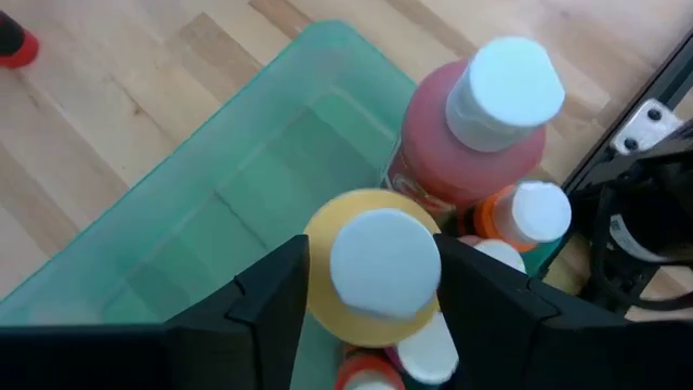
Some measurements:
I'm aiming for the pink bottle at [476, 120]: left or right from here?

right

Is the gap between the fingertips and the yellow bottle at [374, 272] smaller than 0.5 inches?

nope

